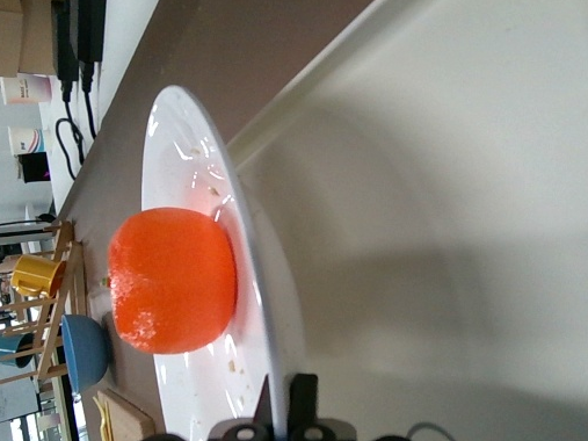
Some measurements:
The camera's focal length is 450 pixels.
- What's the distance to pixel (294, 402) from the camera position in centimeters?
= 13.5
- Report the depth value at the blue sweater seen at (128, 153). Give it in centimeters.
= No blue sweater in this image.
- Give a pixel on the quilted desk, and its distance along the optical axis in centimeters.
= Not in the image.
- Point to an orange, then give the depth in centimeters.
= (172, 280), 19.1 cm
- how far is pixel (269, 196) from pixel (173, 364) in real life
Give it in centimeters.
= 11.5
